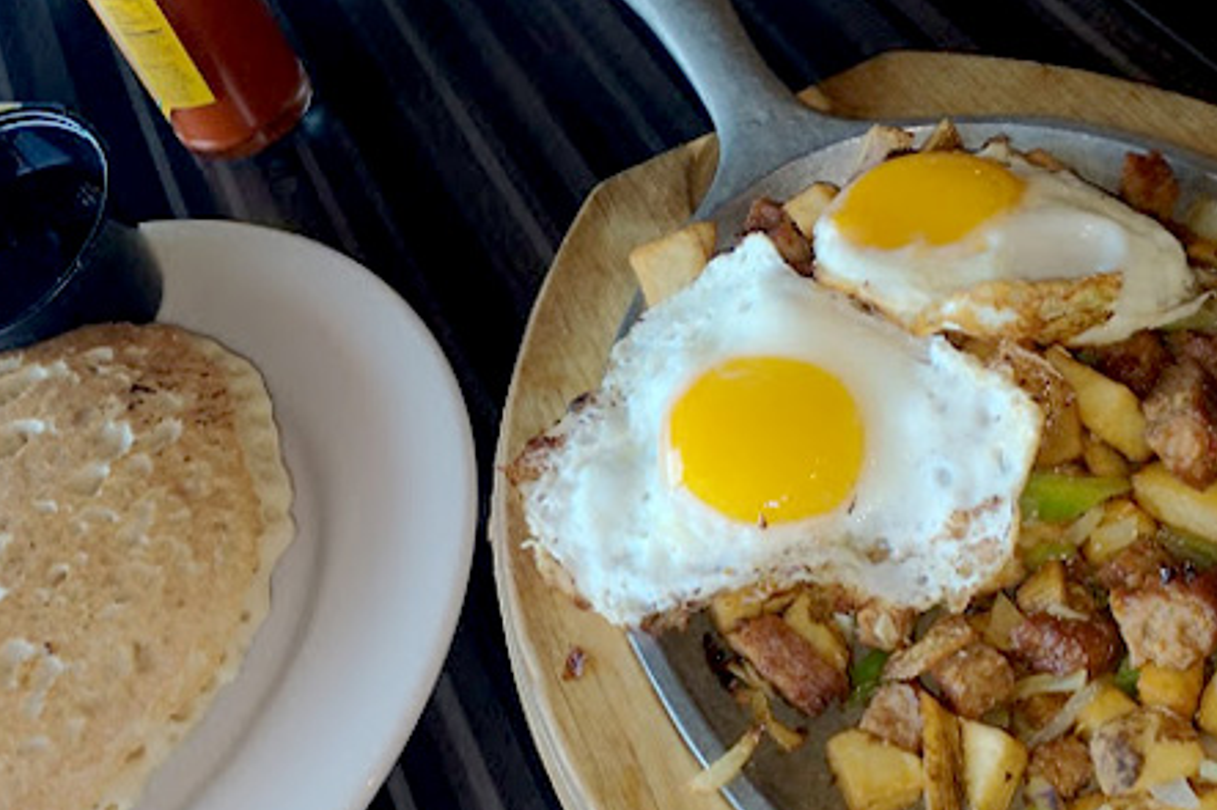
Which is closest to the camera between the fried egg at pixel x=776, y=454 and the spot at pixel x=462, y=245? Answer: fried egg at pixel x=776, y=454
Depth to the breakfast potato hash at pixel x=1188, y=641, please. In centimetres, please. Answer: 32.9
Measure how far the egg yolk at pixel x=767, y=440 and the spot at pixel x=311, y=328 are from each other. In centimetres, please. Answer: 13.7
how far away is the egg yolk at pixel x=767, y=440 from the camera in this shot
In centimetres, please. Answer: 35.1
